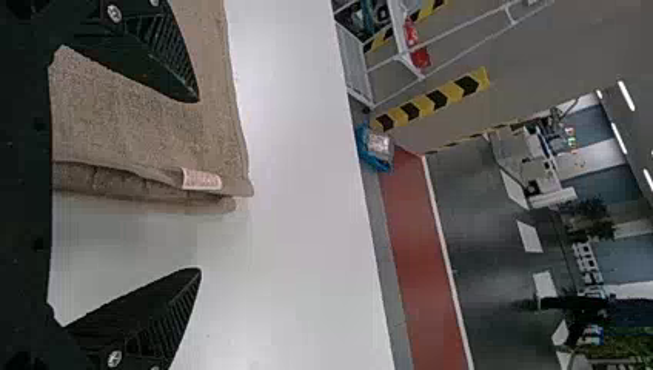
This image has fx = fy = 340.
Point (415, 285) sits 238.6 cm from the camera.
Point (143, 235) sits 22.8 cm from the camera.
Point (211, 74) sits 30.4 cm from the camera.
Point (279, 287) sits 30.2 cm from the camera.
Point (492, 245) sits 426.5 cm from the camera.
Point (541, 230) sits 789.0 cm from the camera.
